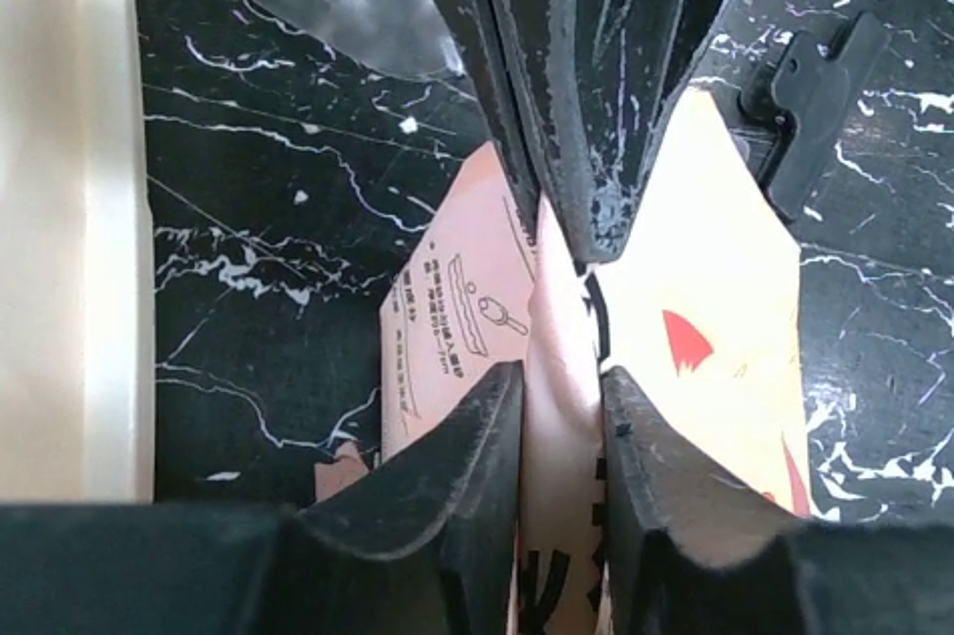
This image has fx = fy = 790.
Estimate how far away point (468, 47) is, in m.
0.12
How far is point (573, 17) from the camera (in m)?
0.10
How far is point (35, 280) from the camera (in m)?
0.18
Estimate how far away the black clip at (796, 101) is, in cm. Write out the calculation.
Physical span: about 4.2 cm
Endpoints: (752, 79), (842, 124)
Span in pixels = sqrt((842 - 752)^2 + (124 - 79)^2) = 101 px
Depth = focal length * physical span / span in pixels = 790 * 4.2 / 101 = 32.9 cm
